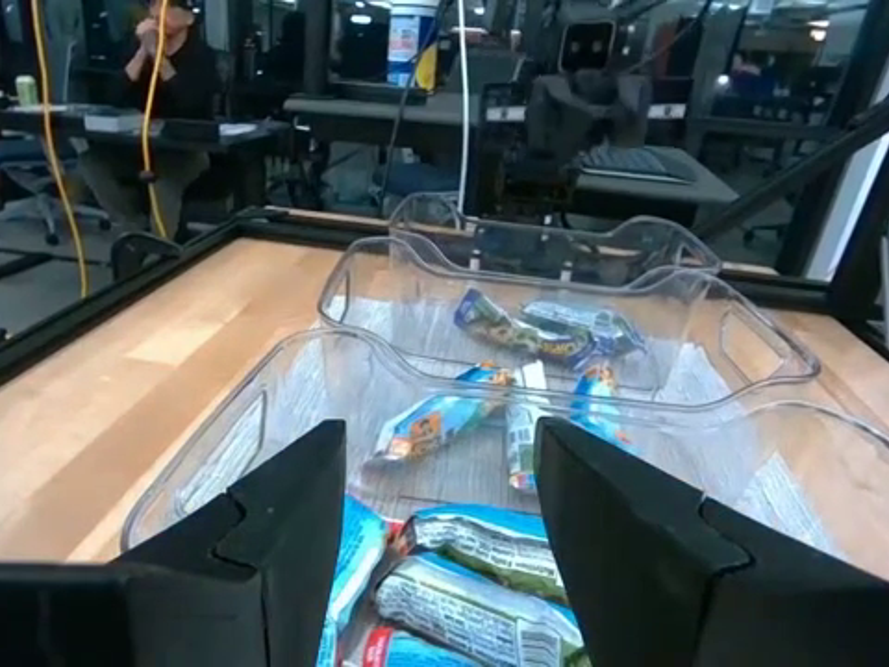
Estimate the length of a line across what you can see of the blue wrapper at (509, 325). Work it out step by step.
Physical span ≈ 12.4 cm
Endpoints: (457, 306), (589, 355)
Span in pixels = √((589 - 457)² + (355 - 306)²) = 141 px
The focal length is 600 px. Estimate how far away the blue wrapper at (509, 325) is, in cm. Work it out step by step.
Distance from the camera = focal length · physical span / span in pixels = 600 · 12.4 / 141 = 52.8 cm
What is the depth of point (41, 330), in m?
0.482
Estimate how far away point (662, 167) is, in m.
1.059
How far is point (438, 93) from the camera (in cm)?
129.3
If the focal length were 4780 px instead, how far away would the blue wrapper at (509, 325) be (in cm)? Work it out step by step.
Distance from the camera = focal length · physical span / span in pixels = 4780 · 12.4 / 141 = 420.4 cm
